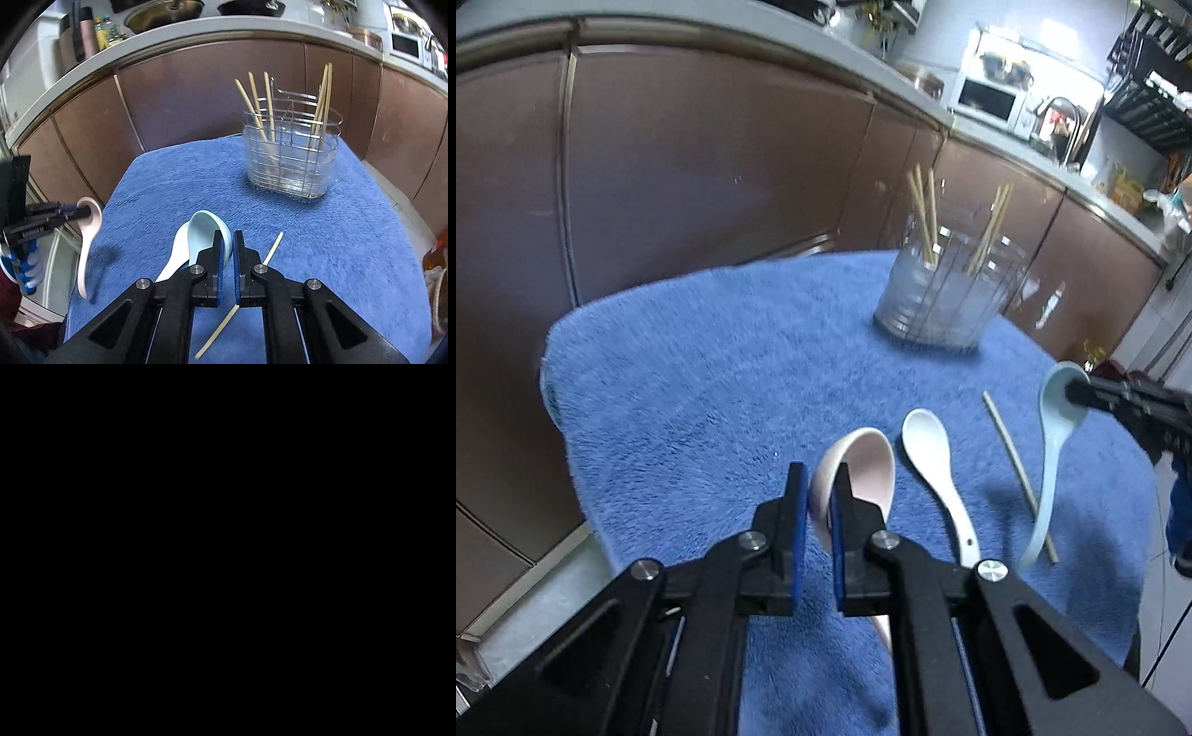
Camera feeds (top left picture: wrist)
Input: Could you tell me how far apart pixel (184,124) and pixel (354,205) really are? Measure in centimetres. Tell me briefly.
Output: Pixel (184,124) and pixel (354,205) sit about 42.9 cm from each other.
Input: Could you tell me how far apart pixel (306,89) and the light blue soup spoon at (204,229) really are? Measure in centimetres. Tell me briefly.
Output: Pixel (306,89) and the light blue soup spoon at (204,229) sit about 54.8 cm from each other.
Input: Could you tell me how far apart pixel (197,123) and pixel (133,241) really are? Measure in centimetres. Tell me briefly.
Output: Pixel (197,123) and pixel (133,241) sit about 33.4 cm from each other.
Input: Could you tell me how far apart pixel (311,262) and pixel (101,235) really are? Measure in centimetres. Tell me briefly.
Output: Pixel (311,262) and pixel (101,235) sit about 34.4 cm from each other.
